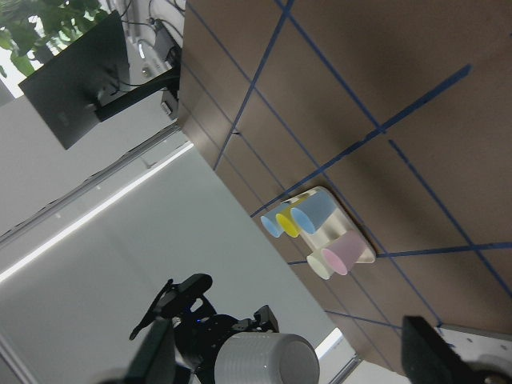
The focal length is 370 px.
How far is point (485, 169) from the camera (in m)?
0.480
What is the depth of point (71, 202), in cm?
137.6
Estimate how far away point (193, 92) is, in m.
1.142
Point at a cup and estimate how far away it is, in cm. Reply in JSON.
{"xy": [340, 254], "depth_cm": 82.1}
